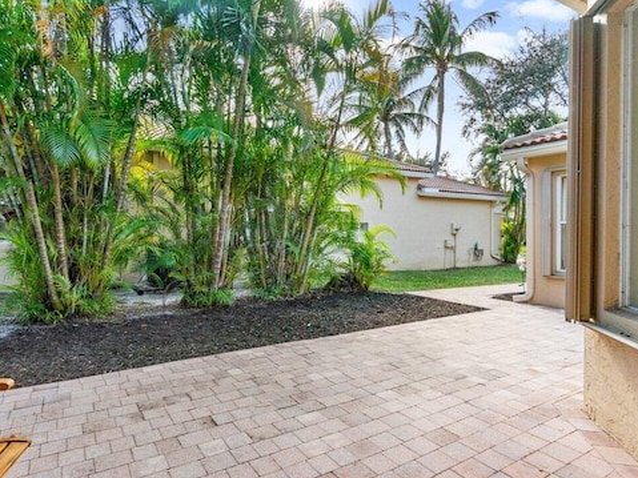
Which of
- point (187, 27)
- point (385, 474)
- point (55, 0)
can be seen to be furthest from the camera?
point (187, 27)

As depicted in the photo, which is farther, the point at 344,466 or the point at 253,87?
the point at 253,87

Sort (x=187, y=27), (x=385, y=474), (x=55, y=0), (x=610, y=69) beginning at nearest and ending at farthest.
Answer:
1. (x=385, y=474)
2. (x=610, y=69)
3. (x=55, y=0)
4. (x=187, y=27)

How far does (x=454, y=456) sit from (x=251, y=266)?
5.71m

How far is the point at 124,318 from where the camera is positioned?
19.9ft

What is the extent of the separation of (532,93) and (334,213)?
1596 cm

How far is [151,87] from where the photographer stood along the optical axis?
598 centimetres

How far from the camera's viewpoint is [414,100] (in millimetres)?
20134

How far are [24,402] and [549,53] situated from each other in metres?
22.3

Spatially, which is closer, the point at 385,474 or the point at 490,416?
the point at 385,474

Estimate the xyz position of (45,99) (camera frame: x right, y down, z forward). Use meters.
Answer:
(-3.60, -1.84, 5.15)

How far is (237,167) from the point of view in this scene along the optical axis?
697 centimetres

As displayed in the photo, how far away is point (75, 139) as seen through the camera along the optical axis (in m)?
5.01

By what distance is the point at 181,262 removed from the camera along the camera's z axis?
22.2 feet

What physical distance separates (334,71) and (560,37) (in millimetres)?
16206

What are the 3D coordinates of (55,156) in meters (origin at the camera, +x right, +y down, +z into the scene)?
(-3.30, -1.03, 4.90)

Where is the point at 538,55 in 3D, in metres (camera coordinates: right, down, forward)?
(9.91, -8.34, 19.09)

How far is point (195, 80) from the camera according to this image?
21.6 feet

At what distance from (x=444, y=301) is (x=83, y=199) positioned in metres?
6.64

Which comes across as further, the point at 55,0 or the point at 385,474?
the point at 55,0

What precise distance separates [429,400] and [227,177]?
473cm

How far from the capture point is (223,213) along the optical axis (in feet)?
22.3

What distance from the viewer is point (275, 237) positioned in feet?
25.8
